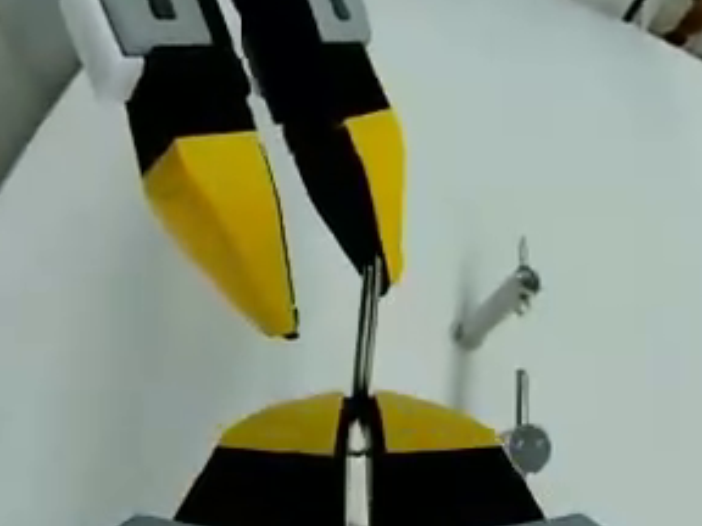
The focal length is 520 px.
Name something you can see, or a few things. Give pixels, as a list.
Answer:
- thin cotter pin (364, 339)

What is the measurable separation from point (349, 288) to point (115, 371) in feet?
0.392

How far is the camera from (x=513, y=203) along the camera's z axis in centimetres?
31.4

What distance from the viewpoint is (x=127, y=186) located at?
0.832 ft

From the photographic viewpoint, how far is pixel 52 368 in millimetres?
201

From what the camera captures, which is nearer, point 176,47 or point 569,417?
point 176,47

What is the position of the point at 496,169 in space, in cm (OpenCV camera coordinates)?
(9.5, -5.9, 32.4)

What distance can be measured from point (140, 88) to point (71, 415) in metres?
0.160

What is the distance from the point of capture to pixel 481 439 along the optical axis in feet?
0.294

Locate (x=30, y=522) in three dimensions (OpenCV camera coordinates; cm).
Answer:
(-12.9, 11.7, 16.7)

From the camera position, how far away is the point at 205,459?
0.667 ft

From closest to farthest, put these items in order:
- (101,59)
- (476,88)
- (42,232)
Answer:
(101,59) < (42,232) < (476,88)

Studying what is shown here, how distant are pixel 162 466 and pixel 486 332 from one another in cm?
15.9

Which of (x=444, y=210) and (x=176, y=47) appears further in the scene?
(x=444, y=210)

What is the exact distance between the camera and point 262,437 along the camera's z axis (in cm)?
9.3

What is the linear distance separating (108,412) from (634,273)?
31.7 centimetres

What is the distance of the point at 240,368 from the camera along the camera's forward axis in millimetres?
226

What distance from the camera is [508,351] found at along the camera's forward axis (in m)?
0.263
